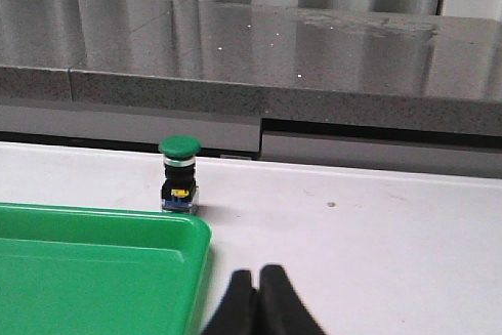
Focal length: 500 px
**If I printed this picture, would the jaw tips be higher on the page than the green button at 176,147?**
no

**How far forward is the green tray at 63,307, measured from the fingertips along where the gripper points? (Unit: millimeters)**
218

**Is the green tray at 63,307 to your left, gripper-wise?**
yes

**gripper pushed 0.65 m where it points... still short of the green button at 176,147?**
no

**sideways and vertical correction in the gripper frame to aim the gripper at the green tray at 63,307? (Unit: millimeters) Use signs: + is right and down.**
(-144, 156)

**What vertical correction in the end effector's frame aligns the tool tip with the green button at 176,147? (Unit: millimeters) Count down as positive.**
70

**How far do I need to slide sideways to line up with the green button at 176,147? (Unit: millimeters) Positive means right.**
-72

